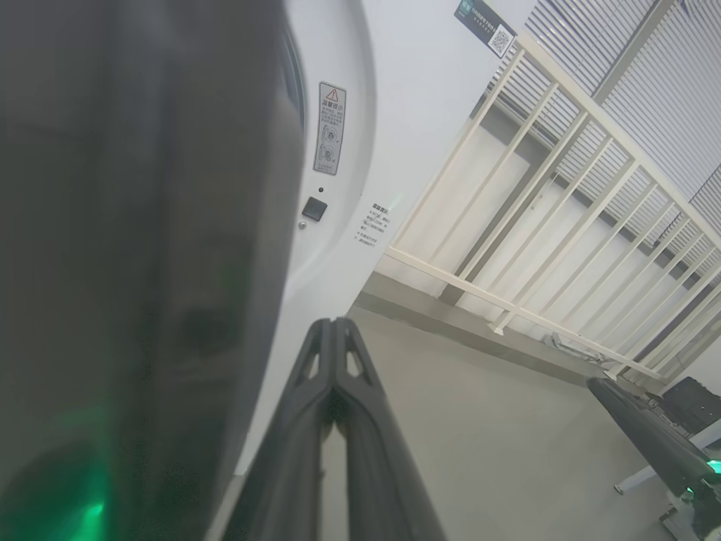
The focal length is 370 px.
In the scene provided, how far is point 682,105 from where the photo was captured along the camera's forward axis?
1.24 metres

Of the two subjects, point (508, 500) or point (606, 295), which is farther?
point (606, 295)

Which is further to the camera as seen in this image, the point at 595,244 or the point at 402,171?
the point at 595,244

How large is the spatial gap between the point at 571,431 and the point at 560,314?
0.56 m

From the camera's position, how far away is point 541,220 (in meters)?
1.49

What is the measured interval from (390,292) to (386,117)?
46.48 inches

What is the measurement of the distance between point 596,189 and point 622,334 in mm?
906

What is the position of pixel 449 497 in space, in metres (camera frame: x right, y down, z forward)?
(0.187, 0.479, 0.788)

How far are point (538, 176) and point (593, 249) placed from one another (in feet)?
1.53

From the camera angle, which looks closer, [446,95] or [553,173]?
[446,95]

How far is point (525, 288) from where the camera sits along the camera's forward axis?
163.6 cm

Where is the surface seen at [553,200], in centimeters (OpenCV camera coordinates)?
(74.4, -27.0, 145.1)

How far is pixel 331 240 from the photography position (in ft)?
1.33

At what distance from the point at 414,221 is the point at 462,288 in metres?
0.41

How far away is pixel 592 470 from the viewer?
1.20m

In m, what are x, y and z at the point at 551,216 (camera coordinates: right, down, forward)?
(0.733, -0.205, 1.444)

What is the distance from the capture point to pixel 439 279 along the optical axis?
5.057ft

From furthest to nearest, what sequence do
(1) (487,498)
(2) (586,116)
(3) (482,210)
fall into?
(3) (482,210) > (2) (586,116) > (1) (487,498)

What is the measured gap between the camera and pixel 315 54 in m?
0.32

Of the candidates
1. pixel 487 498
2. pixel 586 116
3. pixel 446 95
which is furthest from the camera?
pixel 586 116

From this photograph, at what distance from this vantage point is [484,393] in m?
1.29

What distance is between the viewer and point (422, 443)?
0.89m

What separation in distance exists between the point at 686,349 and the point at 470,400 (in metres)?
1.62
